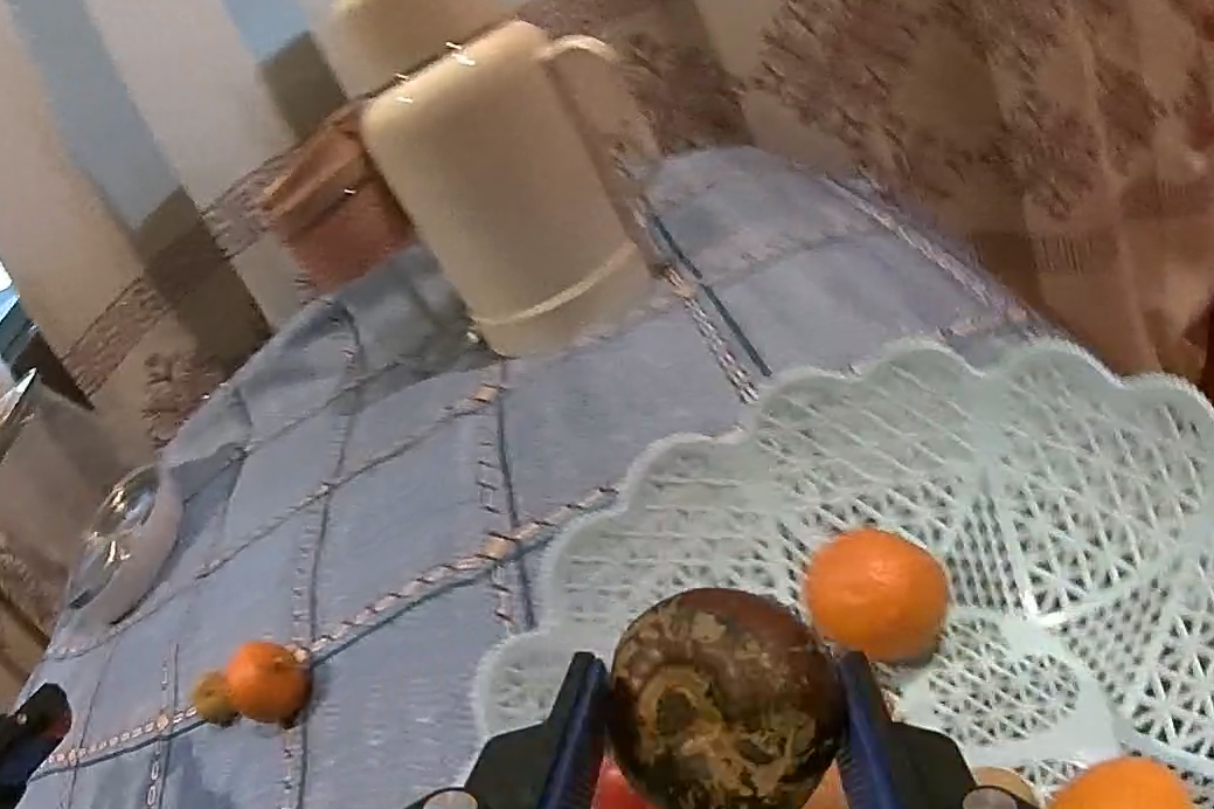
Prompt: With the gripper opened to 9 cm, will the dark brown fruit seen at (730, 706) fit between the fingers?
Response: yes

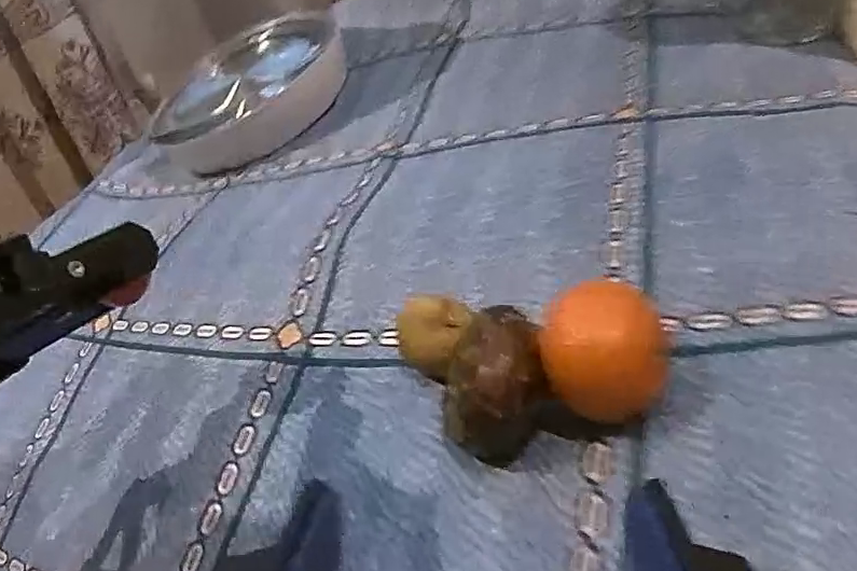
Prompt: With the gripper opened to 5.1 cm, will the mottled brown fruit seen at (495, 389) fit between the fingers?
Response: yes

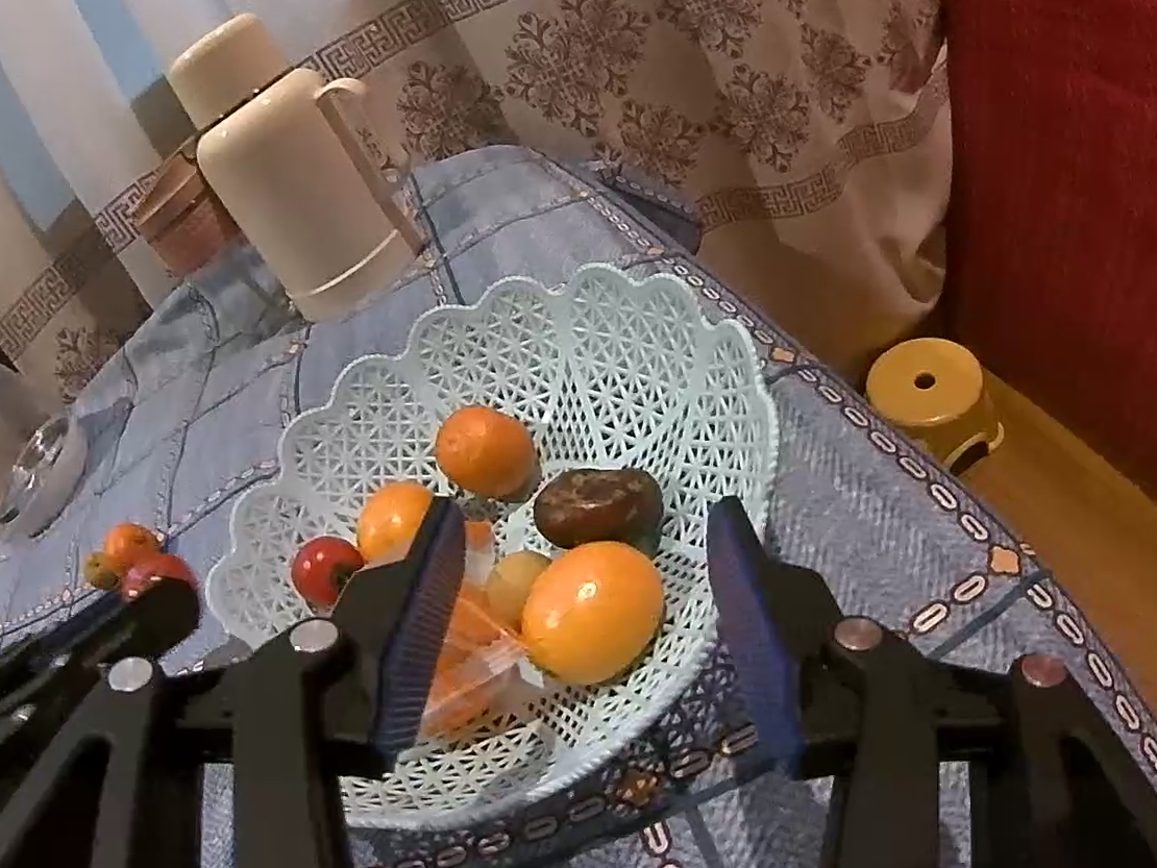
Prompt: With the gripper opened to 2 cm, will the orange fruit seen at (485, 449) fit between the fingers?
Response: no

